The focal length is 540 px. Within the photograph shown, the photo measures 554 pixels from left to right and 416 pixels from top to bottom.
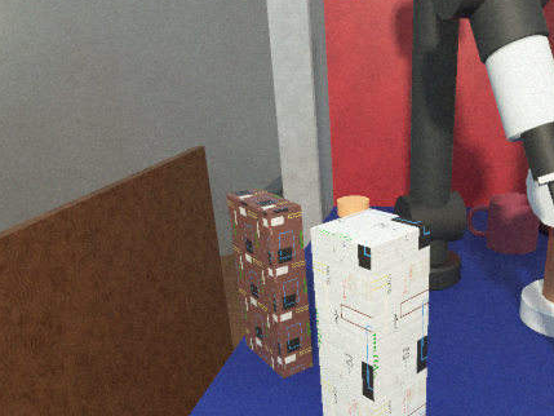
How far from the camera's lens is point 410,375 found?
42.8cm

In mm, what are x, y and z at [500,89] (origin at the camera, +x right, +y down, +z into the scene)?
(189, -99, 453)

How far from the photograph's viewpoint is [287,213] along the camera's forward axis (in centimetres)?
54.1

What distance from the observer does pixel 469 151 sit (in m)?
1.137

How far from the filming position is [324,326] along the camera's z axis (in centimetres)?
43.4

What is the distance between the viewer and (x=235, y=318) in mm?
2733

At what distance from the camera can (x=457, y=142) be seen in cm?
113.9

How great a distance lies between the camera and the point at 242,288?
0.631m

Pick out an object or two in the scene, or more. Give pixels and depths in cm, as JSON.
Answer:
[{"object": "box", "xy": [271, 278], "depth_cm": 55.1}, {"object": "mug", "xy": [508, 224], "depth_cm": 85.2}]

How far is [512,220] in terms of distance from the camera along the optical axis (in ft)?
2.779
